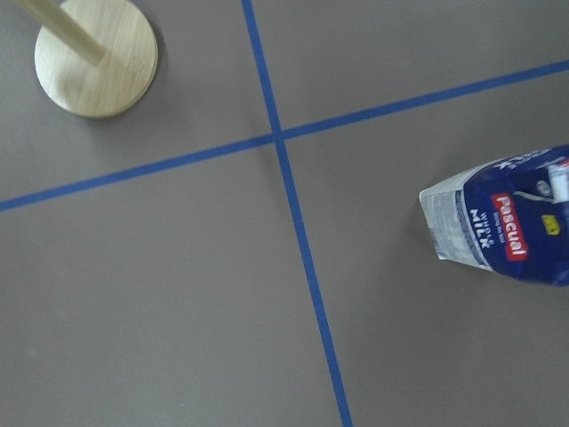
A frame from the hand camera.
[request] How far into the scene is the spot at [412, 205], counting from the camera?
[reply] Around 0.424 m
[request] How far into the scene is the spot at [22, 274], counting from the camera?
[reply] Around 0.435 m
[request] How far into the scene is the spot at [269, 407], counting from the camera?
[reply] Around 0.423 m
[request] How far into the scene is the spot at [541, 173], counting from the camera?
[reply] Around 0.230 m
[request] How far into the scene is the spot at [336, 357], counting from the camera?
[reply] Around 0.422 m
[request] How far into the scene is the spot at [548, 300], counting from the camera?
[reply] Around 0.416 m
